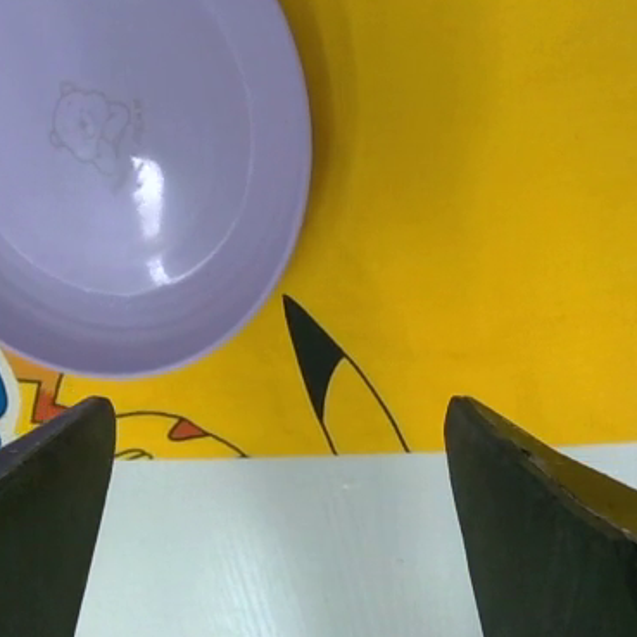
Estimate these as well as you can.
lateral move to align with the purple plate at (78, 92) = 8.3 centimeters to the left.
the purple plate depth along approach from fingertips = 16.2 centimeters.
